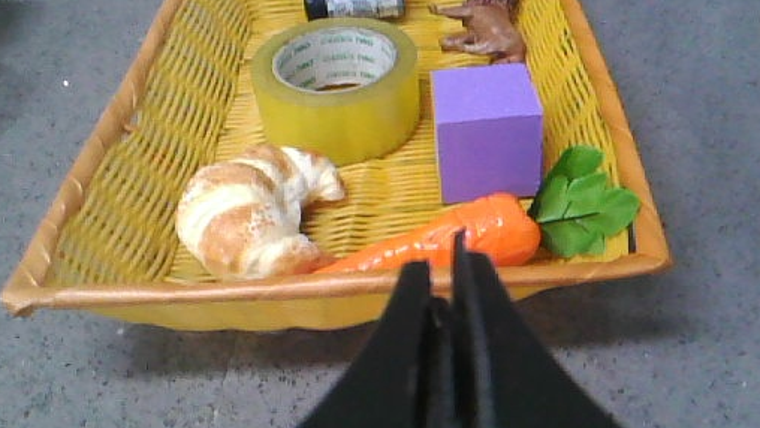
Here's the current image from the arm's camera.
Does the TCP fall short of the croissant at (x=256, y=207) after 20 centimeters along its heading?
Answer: yes
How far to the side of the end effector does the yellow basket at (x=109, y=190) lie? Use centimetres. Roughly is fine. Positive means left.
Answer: +18
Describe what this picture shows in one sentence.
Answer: A dark gripper is in front of a yellow woven basket holding a croissant, a carrot with green leaves, a purple block, a roll of tape, a brown figure and a dark cylindrical object.
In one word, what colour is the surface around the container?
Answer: Grey
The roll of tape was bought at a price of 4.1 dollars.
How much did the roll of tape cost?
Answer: 4.1 dollars
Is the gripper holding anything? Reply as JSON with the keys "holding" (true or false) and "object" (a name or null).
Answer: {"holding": false, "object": null}
